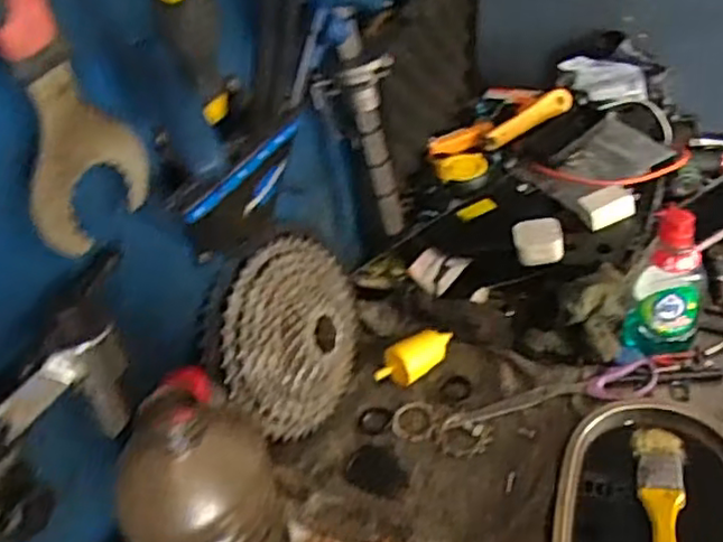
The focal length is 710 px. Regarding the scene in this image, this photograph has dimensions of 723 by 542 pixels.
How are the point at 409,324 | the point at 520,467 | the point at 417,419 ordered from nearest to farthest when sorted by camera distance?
the point at 520,467 → the point at 417,419 → the point at 409,324

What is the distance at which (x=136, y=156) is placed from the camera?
45.2 centimetres

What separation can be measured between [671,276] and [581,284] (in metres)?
0.088

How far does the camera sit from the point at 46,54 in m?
0.377

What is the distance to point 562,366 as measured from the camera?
26.23 inches

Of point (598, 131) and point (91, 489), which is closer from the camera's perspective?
point (91, 489)

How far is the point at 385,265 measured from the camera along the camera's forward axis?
0.803 meters

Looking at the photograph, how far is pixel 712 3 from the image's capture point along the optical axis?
81.8 cm

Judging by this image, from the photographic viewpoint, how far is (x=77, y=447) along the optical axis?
0.483m

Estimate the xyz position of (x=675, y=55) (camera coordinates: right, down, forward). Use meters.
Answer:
(0.419, -0.289, 0.868)

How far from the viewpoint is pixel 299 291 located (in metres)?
0.619

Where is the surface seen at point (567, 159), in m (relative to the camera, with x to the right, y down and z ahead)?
(0.252, -0.135, 0.829)

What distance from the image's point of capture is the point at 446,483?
24.19 inches

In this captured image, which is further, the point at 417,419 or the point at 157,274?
the point at 417,419

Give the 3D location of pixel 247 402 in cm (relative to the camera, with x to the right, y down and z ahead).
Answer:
(-8.1, 9.8, 58.5)

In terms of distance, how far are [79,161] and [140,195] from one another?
0.049m

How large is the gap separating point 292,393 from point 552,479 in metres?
0.228

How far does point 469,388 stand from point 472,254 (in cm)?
14.0

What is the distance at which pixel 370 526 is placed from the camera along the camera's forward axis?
599mm

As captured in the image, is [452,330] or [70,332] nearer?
[70,332]

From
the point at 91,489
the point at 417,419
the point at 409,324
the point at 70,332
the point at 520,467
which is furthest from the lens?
the point at 409,324

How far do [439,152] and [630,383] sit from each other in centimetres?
36.4

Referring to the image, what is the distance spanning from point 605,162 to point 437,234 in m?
0.233
